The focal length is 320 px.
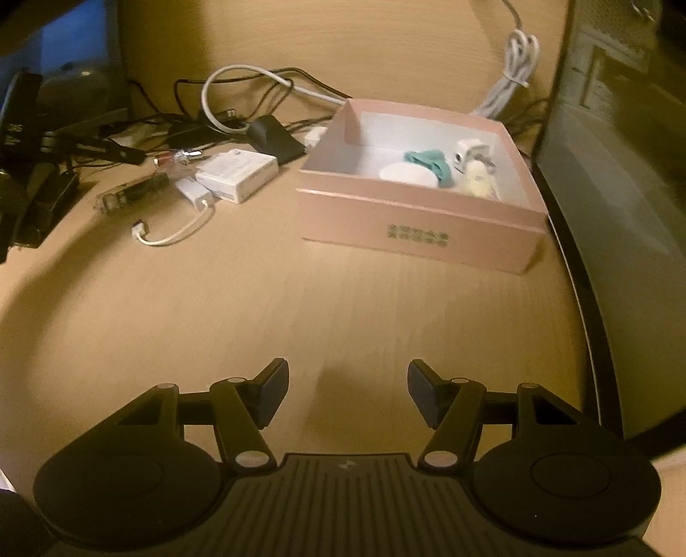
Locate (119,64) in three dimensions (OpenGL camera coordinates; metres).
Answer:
(-0.279, 0.291, -0.251)

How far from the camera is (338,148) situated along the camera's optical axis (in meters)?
0.31

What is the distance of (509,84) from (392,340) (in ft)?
1.07

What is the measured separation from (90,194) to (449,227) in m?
0.48

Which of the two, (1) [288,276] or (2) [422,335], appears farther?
(1) [288,276]

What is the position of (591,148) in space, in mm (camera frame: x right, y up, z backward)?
(217, 126, -189)

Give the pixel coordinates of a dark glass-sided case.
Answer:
[622,172]

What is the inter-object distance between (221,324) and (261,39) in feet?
1.30

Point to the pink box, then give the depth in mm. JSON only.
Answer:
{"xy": [420, 223], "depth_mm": 228}

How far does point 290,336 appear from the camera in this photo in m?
0.21

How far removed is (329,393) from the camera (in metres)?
0.19

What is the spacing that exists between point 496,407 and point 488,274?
0.602 ft

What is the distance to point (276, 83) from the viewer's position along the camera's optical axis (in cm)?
38.0

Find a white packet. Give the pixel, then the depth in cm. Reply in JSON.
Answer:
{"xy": [238, 172], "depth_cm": 30.3}

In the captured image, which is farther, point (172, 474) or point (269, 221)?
point (269, 221)

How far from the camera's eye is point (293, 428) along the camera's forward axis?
0.17 metres

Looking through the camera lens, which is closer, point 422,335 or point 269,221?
point 422,335

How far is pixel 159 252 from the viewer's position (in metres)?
0.27

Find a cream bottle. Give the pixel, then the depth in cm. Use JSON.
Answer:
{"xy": [478, 178], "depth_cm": 29.9}

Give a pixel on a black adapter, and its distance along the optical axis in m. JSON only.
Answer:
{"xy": [275, 137], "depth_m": 0.344}

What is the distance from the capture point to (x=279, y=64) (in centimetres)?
36.1

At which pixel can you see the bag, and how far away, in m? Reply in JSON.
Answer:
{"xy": [129, 193], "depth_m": 0.313}

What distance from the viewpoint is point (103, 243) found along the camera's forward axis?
0.28 m
